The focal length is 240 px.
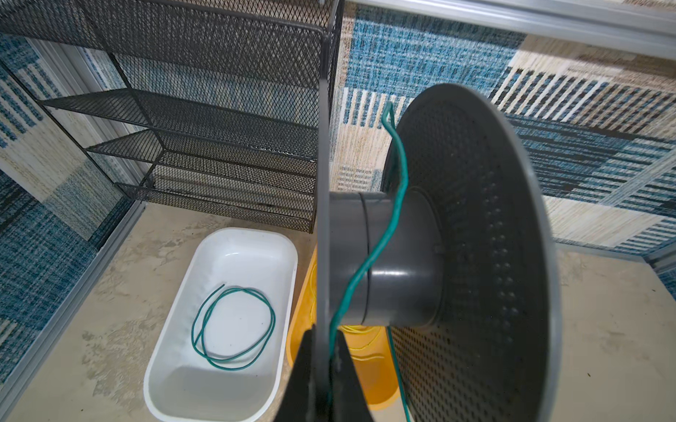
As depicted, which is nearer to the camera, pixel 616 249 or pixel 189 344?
pixel 189 344

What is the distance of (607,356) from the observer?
0.45 m

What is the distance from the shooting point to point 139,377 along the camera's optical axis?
33.6 centimetres

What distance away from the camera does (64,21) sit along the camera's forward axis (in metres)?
0.18

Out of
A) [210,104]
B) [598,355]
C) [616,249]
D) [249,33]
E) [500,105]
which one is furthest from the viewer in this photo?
[616,249]

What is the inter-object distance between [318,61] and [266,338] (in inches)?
14.49

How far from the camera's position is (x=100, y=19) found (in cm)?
18.0

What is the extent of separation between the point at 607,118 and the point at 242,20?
0.52 m

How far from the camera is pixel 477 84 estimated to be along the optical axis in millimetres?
363

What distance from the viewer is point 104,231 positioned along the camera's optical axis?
48.0cm

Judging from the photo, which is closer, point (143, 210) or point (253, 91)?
point (253, 91)

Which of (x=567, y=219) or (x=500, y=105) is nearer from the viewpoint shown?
(x=500, y=105)

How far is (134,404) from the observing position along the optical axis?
1.051 ft

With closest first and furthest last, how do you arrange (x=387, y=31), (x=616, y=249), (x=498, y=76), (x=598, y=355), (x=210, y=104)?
(x=387, y=31), (x=498, y=76), (x=210, y=104), (x=598, y=355), (x=616, y=249)

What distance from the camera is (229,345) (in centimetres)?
37.0

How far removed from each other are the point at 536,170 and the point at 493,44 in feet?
0.85

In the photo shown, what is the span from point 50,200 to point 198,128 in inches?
9.86

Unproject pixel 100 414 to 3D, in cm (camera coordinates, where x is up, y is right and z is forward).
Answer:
(-25.2, -31.2, 30.9)

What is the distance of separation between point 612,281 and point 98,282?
3.261 ft

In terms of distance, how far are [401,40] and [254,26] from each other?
0.23 m

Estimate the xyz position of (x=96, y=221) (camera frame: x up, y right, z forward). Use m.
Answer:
(-0.020, -0.476, 0.456)

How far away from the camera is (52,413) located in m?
0.30

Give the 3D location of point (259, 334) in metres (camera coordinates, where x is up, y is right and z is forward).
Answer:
(-0.183, -0.126, 0.384)
